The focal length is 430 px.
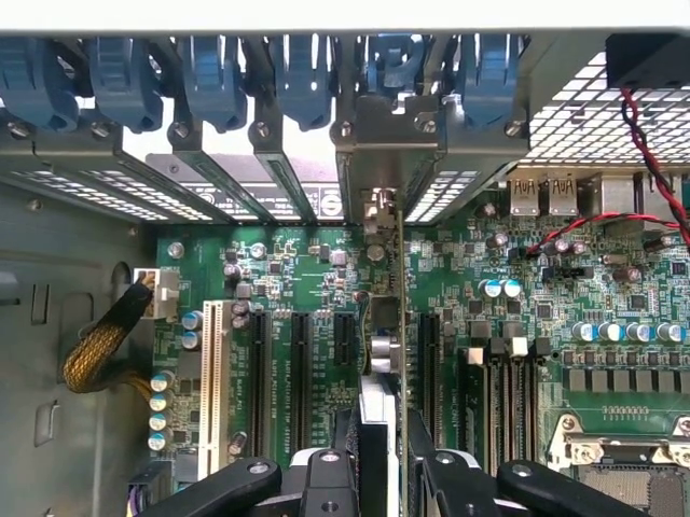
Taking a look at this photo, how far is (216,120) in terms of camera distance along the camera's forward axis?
0.10m

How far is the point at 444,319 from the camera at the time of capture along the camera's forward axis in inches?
8.22

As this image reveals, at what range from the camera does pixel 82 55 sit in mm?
95

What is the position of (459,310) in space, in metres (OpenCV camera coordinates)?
(0.057, 0.023, 0.209)

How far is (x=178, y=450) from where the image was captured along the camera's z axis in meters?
0.20

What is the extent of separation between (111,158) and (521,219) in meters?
0.18

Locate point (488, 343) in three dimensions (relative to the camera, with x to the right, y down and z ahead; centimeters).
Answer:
(6.6, 3.6, 19.3)

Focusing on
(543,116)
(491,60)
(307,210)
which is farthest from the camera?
(307,210)

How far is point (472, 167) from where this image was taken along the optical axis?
113 mm

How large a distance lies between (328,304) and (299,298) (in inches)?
0.58

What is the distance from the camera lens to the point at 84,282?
170 mm

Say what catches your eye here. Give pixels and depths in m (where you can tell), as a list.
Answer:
- motherboard (314, 269): 0.212 m
- gpu (402, 313)

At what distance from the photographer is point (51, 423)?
0.497 feet

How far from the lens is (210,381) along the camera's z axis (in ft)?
0.65

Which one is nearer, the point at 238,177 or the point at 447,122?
the point at 447,122

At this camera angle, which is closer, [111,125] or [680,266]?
[111,125]

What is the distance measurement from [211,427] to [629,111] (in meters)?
0.20
